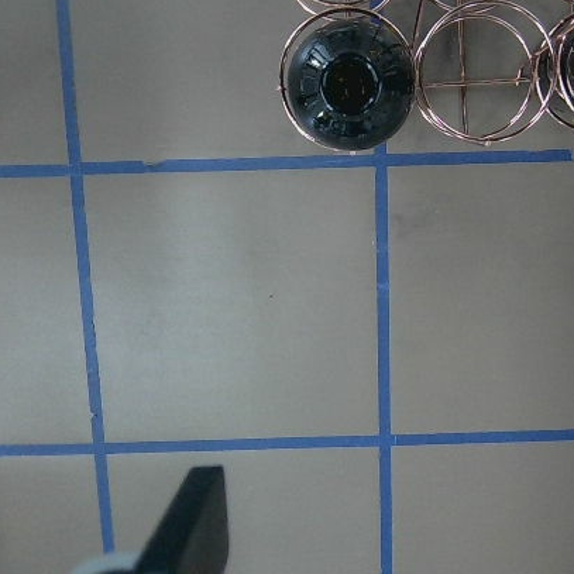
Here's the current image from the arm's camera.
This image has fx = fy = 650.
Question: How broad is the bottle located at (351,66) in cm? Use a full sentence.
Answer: A gripper closing on the bottle located at (351,66) needs an opening of about 6.9 centimetres.

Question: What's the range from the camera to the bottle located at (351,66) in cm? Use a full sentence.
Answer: In camera coordinates, the bottle located at (351,66) has a depth of 26.2 centimetres.

